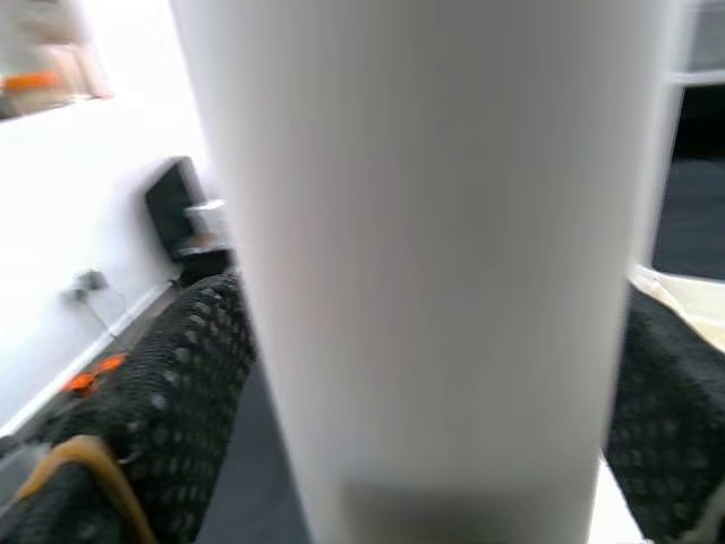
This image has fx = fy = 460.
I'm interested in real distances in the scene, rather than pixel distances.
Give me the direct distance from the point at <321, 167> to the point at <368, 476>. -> 3.9 cm.
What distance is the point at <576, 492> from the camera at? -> 6.2 cm.
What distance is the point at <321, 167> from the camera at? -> 4.4 cm.
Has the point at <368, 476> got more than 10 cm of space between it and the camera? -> No.
